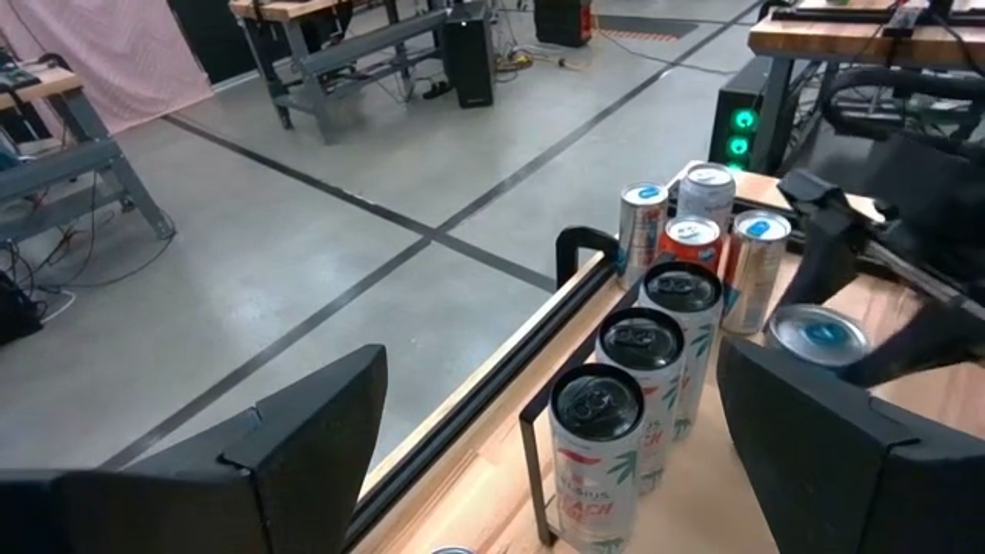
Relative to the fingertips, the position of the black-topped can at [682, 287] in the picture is higher.
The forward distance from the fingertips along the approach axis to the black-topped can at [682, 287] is 23.8 centimeters.
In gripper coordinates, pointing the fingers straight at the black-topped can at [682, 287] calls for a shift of 12.3 centimeters right and 7.1 centimeters down.
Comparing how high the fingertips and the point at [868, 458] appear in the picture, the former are higher.
